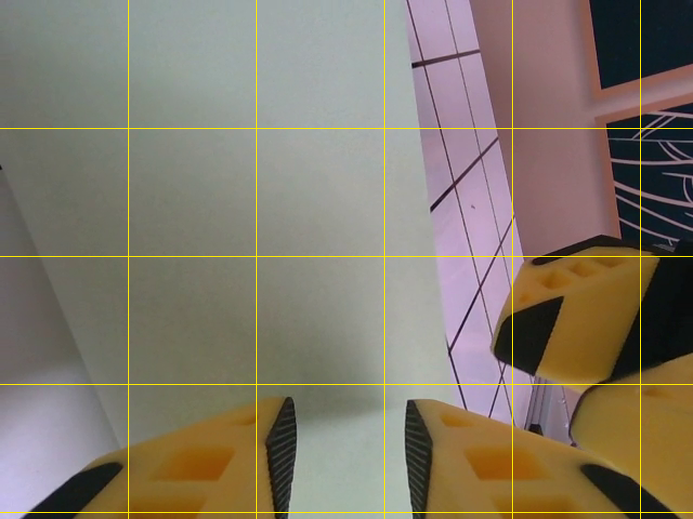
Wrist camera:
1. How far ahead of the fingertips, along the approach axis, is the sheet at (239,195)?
1.9 cm
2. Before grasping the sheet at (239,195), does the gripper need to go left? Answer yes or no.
yes
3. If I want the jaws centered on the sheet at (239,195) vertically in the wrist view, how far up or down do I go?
up: 4.4 cm
